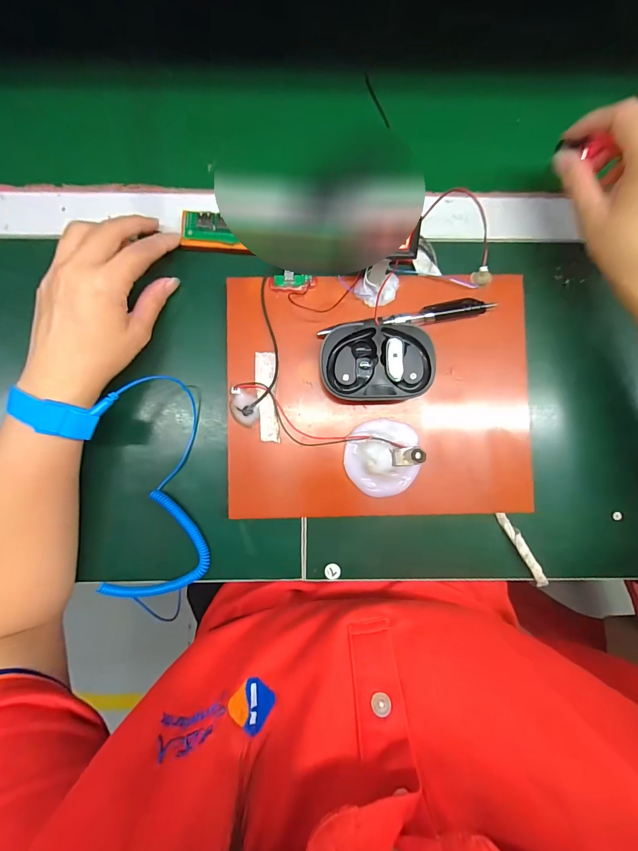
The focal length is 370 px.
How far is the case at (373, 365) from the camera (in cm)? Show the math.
Endpoints: (320, 362), (435, 362)
Actual span ≈ 9.2 cm
Span in pixels = 435 - 320 = 115 px
Depth = focal length * actual span / span in pixels = 370 * 9.2 / 115 = 29.6 cm
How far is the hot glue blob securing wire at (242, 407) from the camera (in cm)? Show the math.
Endpoints: (244, 389), (244, 426)
Actual span ≈ 3.1 cm
Span in pixels = 426 - 389 = 37 px
Depth = focal length * actual span / span in pixels = 370 * 3.1 / 37 = 31.0 cm
